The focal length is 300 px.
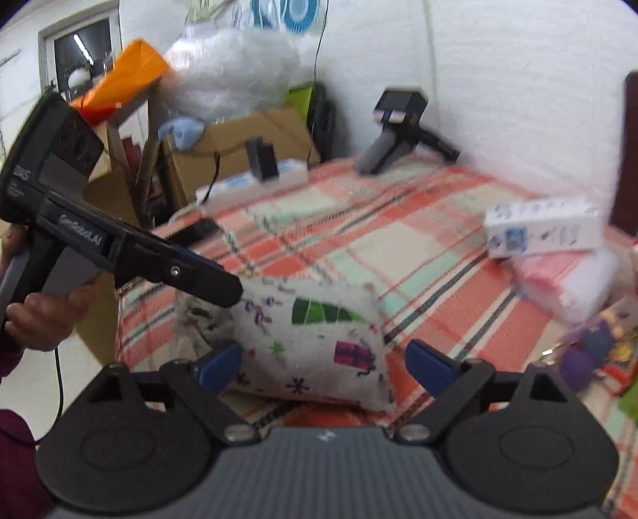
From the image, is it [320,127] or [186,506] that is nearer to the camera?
[186,506]

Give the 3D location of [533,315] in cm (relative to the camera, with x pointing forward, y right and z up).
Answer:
(17.7, 15.0, -2.8)

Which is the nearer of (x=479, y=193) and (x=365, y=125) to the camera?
(x=479, y=193)

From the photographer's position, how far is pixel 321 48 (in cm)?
64.1

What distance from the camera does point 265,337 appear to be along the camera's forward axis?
0.146 metres

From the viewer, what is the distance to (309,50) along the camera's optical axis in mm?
675

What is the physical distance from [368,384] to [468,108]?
1.693 ft

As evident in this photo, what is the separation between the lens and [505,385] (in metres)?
0.077

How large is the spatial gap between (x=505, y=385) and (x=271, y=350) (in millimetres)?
108

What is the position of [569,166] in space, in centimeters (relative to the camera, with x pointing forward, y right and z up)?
(32.3, 37.6, 17.2)

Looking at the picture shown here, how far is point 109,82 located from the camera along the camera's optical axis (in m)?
0.379

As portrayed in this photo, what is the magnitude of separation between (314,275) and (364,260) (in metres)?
0.046

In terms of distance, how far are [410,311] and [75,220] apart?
0.208m

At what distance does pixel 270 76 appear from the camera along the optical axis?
0.604 meters

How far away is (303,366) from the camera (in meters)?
0.143

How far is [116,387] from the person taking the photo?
69 mm

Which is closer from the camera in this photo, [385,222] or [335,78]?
[385,222]

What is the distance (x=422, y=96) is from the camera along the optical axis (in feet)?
1.362

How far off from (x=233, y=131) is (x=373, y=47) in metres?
0.369

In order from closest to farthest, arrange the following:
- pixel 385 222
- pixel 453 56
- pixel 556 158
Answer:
1. pixel 385 222
2. pixel 556 158
3. pixel 453 56

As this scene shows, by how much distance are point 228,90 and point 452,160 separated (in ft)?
1.649

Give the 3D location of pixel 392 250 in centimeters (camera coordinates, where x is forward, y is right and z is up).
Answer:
(25.9, 5.8, 2.3)

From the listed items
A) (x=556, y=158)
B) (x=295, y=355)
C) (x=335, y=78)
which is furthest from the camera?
(x=335, y=78)
